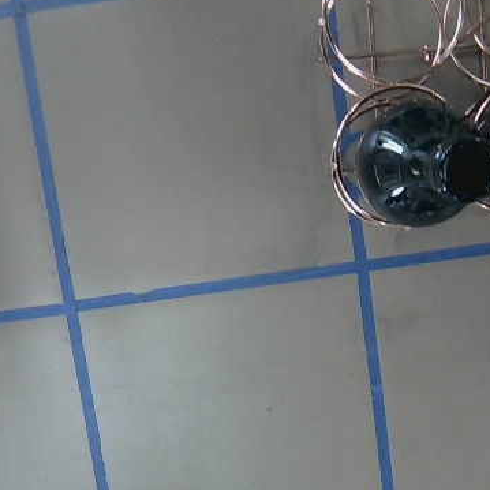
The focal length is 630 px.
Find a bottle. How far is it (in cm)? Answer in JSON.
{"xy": [430, 156], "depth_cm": 27.4}
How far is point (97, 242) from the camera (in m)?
0.523
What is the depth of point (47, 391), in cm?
53.7
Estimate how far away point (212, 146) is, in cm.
51.4
